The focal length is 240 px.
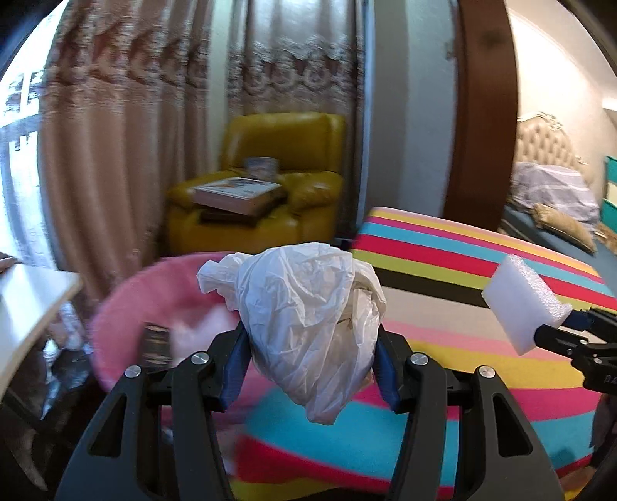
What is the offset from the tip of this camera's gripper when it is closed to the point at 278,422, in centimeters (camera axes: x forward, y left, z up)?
(2.6, 2.6, -10.0)

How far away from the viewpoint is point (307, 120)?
1360 millimetres

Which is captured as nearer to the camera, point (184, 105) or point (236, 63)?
point (184, 105)

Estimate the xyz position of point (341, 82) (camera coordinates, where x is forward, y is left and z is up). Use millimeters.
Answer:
(1388, -222, 1255)

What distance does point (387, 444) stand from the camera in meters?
0.135

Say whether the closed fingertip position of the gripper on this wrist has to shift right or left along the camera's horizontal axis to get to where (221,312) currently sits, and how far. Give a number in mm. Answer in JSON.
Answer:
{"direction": "left", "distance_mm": 120}

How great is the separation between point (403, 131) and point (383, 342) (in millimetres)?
1595

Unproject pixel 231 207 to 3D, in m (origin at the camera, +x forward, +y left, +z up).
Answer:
(0.951, 0.336, 0.204)

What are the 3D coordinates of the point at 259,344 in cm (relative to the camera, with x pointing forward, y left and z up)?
(9.3, 2.1, -3.7)

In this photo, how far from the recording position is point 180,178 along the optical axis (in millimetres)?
1252

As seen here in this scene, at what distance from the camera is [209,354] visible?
3.02 inches

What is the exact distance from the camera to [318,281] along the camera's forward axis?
0.319ft

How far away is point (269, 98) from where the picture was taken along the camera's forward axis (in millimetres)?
1556

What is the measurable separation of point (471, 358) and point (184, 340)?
349mm

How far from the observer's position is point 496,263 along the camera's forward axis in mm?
362

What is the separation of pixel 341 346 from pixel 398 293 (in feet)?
0.767

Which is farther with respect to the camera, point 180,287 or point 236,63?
point 236,63

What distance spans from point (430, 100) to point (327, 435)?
1264 mm

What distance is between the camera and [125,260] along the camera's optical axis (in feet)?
2.820

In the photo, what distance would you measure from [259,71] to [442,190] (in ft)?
5.335

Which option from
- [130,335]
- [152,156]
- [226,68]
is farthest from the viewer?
[226,68]

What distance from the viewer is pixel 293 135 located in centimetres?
136.6

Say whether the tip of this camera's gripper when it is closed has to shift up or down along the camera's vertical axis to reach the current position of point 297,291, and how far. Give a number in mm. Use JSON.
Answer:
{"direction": "up", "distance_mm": 20}

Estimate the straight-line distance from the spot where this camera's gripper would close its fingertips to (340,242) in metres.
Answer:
1.850

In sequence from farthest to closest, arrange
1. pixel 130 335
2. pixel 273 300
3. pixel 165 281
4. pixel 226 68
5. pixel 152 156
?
1. pixel 226 68
2. pixel 152 156
3. pixel 165 281
4. pixel 130 335
5. pixel 273 300

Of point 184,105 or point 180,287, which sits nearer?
point 180,287

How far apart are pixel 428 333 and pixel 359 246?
0.211 meters
